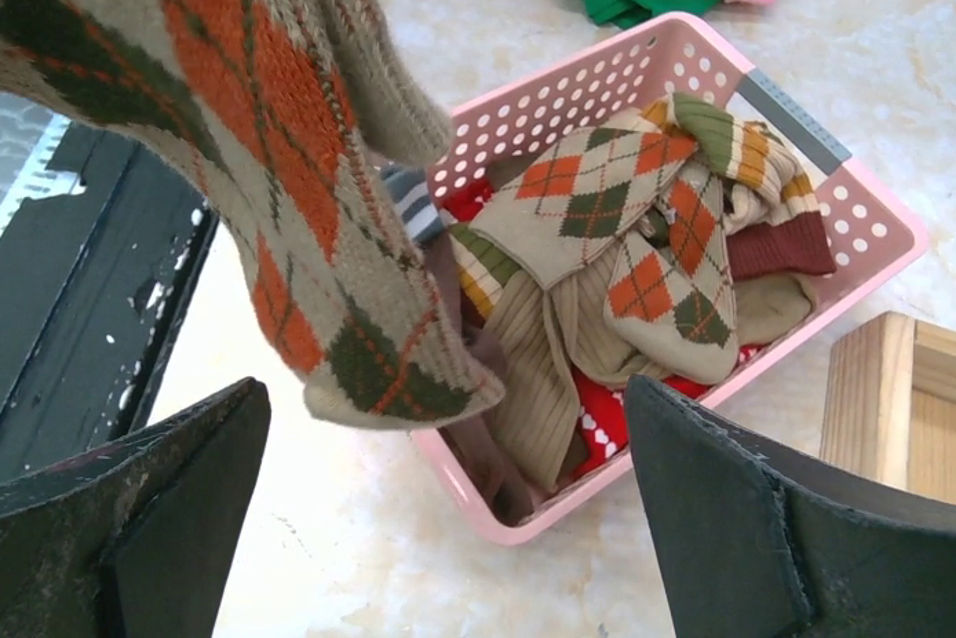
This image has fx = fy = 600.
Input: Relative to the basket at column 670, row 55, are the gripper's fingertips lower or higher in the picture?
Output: lower
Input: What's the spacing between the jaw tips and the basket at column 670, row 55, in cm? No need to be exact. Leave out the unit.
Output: 34
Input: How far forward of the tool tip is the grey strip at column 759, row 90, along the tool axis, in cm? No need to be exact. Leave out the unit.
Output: 25
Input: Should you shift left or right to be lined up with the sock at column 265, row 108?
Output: left
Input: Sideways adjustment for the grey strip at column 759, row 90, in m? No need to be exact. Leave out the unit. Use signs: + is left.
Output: -0.18
